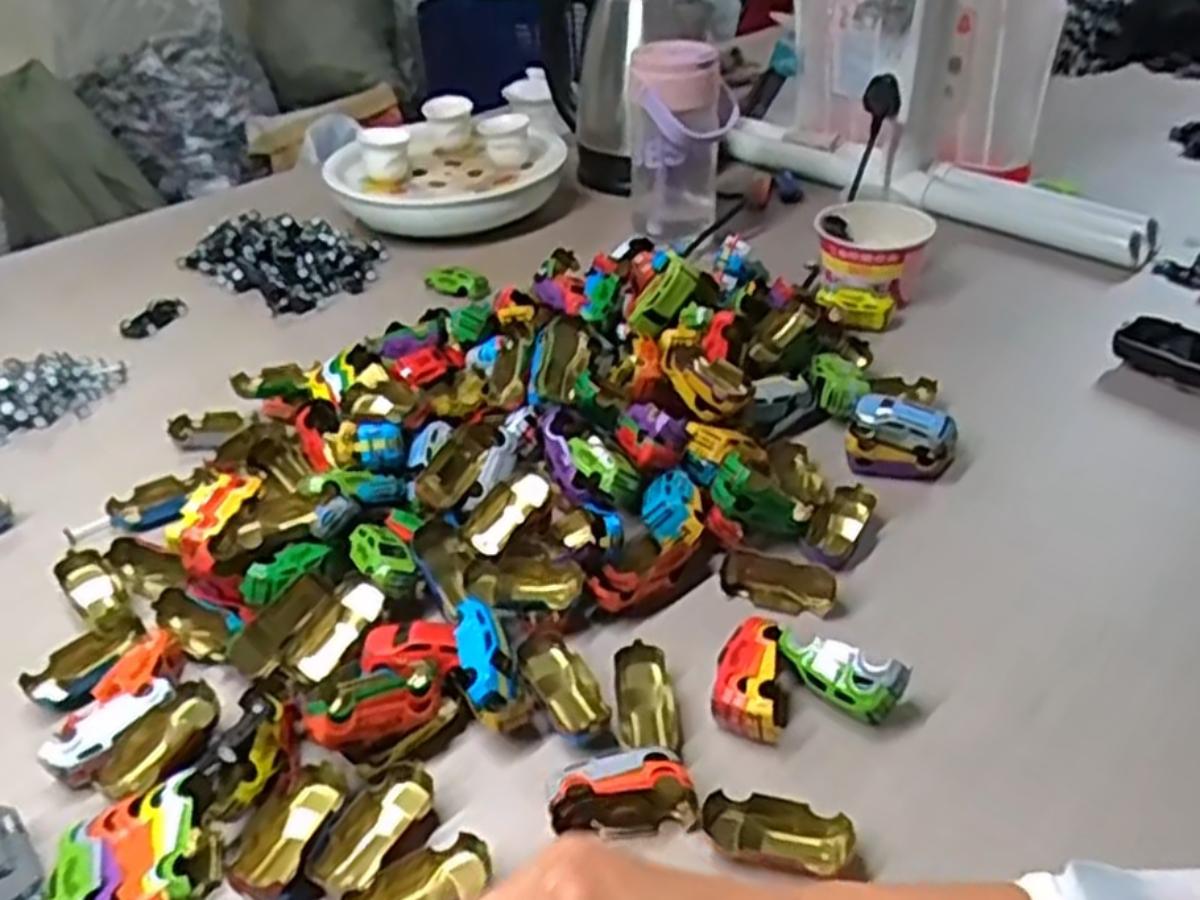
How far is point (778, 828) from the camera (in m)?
0.427
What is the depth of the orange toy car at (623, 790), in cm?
44.8
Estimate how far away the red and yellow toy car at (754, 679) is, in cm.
50.1
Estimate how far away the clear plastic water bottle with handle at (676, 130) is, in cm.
92.2
